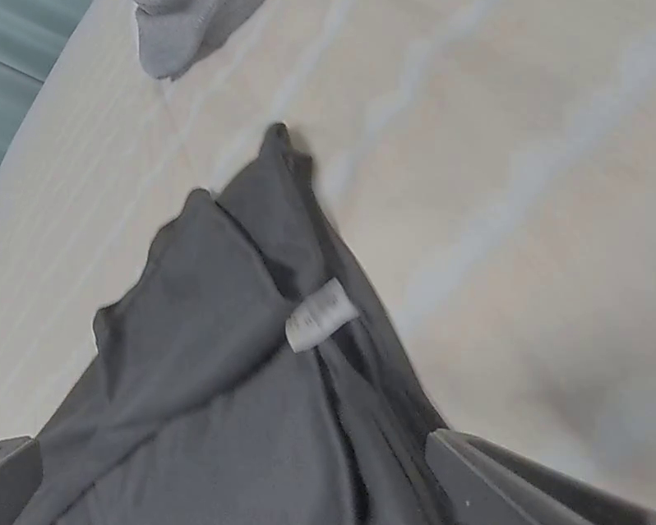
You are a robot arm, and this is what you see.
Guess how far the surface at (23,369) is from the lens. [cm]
41.2 centimeters.
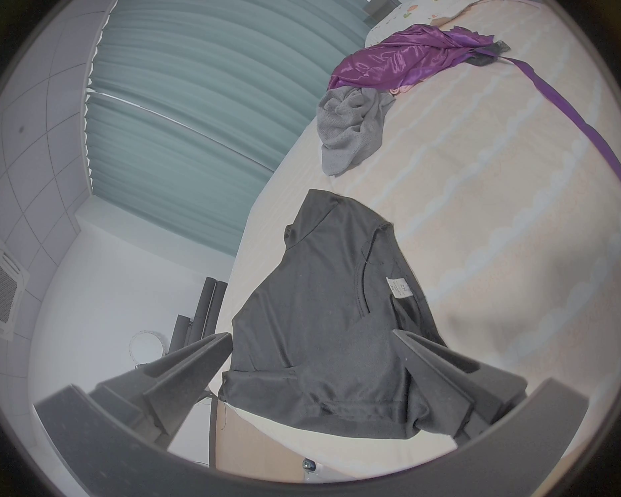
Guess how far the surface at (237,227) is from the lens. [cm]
220.0 centimeters.
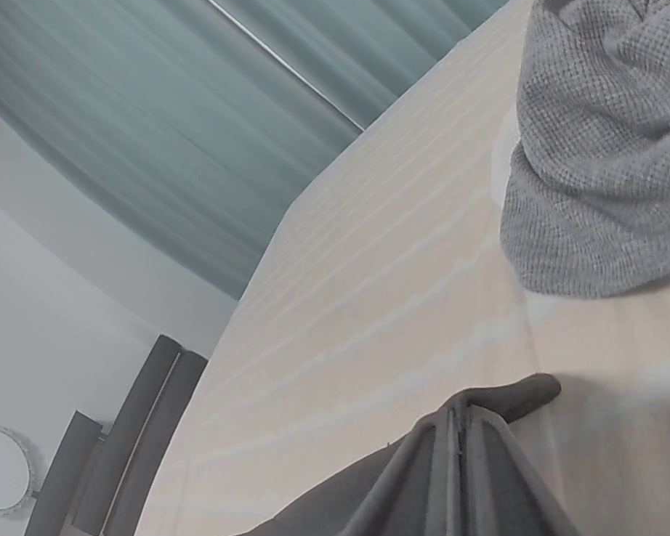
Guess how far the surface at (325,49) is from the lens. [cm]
130.9 centimeters.
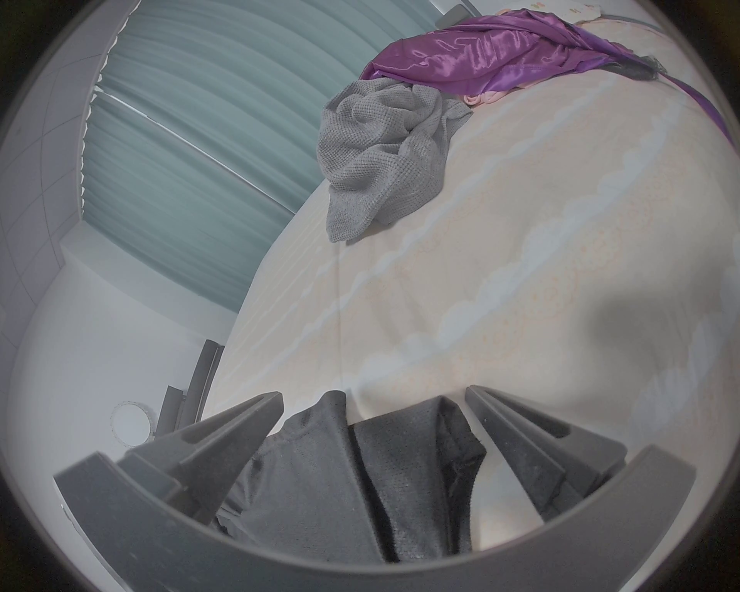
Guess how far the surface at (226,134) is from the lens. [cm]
91.5 centimeters.
